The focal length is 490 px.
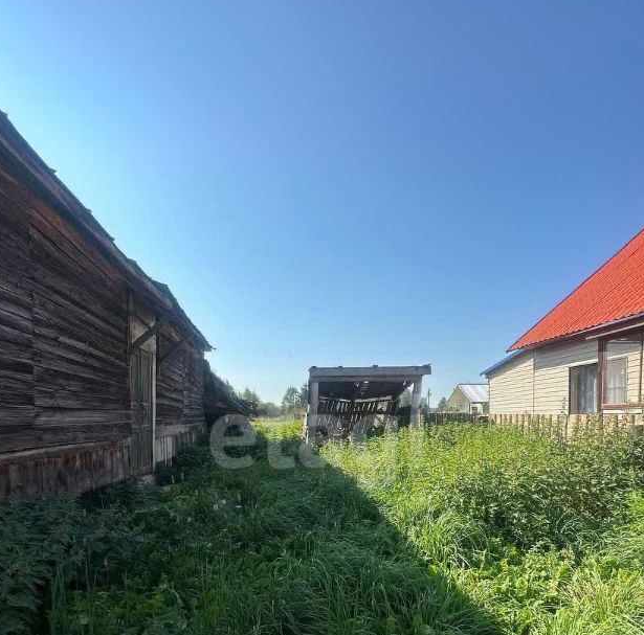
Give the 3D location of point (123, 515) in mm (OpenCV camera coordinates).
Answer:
(-2149, 2139, 5280)

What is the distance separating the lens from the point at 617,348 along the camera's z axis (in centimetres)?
1086

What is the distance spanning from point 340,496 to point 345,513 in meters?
0.64

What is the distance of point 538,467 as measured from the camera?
229 inches

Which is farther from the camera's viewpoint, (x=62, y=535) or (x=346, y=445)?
(x=346, y=445)

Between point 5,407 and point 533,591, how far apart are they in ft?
15.1

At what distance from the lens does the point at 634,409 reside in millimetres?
8969

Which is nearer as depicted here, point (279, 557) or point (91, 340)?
point (279, 557)

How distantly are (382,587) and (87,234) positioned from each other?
491cm

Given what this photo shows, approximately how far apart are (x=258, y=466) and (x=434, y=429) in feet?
13.0

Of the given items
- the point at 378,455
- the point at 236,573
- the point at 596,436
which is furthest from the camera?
the point at 378,455

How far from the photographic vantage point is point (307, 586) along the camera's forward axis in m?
3.81

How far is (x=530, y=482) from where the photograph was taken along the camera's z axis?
5570 millimetres

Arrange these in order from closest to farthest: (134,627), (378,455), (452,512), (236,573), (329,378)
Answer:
(134,627)
(236,573)
(452,512)
(378,455)
(329,378)

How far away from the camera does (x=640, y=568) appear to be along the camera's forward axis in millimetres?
4208

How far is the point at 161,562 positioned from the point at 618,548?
4200 mm

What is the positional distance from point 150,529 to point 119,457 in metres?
2.22

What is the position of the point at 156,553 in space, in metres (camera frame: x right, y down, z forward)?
(-1.53, 2.19, 4.53)

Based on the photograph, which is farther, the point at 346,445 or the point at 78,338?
the point at 346,445

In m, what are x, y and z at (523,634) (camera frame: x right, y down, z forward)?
(1.41, 2.23, 3.45)

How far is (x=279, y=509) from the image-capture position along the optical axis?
19.8ft

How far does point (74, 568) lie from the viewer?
12.5 ft

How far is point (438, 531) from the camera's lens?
192 inches
